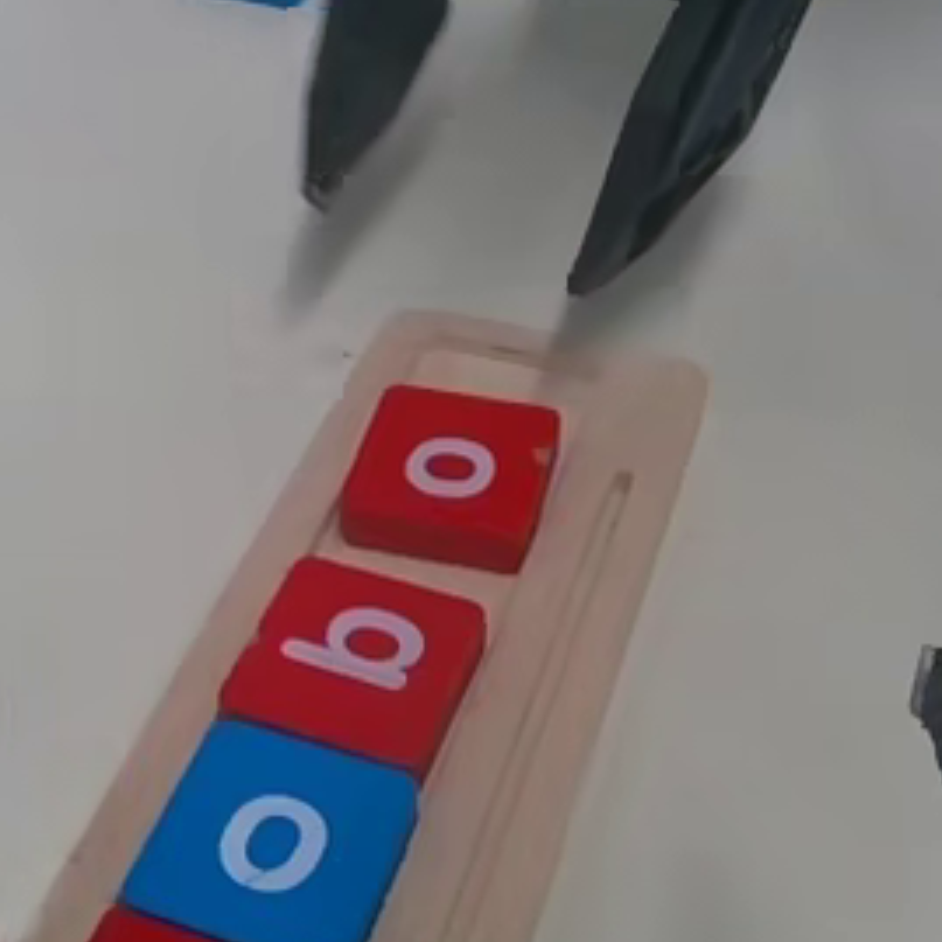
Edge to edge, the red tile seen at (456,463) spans 31 millimetres.
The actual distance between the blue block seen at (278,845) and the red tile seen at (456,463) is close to 74 millimetres.
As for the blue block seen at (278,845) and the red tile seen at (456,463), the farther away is the red tile.
